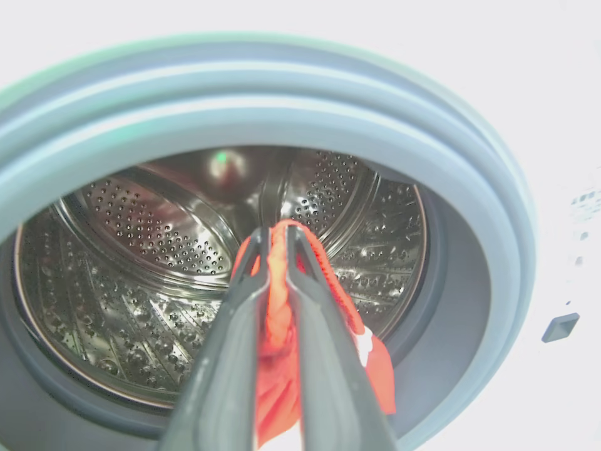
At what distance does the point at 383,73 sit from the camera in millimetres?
106

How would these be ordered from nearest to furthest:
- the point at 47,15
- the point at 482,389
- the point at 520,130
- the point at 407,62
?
the point at 47,15 → the point at 407,62 → the point at 520,130 → the point at 482,389

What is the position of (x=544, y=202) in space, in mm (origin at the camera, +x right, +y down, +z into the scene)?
(116, -11, 149)

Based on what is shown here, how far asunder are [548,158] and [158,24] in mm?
161

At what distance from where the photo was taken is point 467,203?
0.463ft

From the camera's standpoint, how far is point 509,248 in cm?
15.9

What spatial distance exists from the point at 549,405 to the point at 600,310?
10.4 cm

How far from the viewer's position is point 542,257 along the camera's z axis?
17.0 centimetres

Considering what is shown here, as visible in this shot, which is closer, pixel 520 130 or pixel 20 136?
pixel 20 136

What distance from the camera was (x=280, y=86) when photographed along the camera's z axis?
0.333 ft

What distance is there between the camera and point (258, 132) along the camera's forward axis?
105mm

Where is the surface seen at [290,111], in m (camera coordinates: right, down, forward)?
(-0.004, -0.039, 0.104)

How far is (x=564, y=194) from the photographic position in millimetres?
149

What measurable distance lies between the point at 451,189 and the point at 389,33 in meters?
0.07

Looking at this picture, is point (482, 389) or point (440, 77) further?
point (482, 389)

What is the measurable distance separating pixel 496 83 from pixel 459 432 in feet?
0.90

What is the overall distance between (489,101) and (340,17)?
0.215 feet

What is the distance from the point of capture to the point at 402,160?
0.12 metres

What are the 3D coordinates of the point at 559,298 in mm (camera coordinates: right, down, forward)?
(157, 44, 191)

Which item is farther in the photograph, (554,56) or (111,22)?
(554,56)

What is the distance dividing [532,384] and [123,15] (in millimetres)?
329

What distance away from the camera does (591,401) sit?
0.782 ft

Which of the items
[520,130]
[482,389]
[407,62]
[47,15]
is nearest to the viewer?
[47,15]
